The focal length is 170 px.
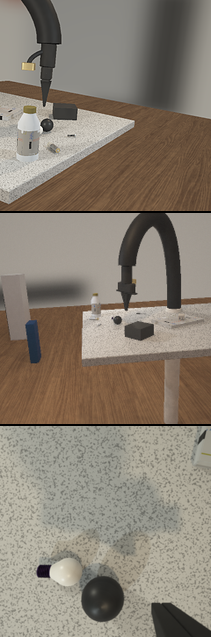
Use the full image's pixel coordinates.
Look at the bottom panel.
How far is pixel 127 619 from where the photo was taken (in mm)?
189

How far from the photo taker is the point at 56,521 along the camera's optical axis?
196mm

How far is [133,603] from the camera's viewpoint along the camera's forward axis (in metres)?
0.19

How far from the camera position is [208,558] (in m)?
0.18

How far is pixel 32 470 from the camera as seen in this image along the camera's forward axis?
0.651ft

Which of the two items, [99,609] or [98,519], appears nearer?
[99,609]

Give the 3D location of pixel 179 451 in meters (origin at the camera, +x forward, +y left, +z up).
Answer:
(0.181, -0.082, 0.087)

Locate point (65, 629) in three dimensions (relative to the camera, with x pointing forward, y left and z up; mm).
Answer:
(197, 45, -112)

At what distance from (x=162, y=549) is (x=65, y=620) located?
0.452 ft

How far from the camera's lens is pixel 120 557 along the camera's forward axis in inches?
7.45

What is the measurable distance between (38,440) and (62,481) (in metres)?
0.06

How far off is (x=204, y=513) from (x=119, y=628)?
0.16 metres

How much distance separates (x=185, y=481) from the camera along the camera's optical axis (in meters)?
0.18

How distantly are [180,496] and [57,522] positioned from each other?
0.14 m

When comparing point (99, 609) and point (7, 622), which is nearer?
point (99, 609)

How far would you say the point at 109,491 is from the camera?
190 mm
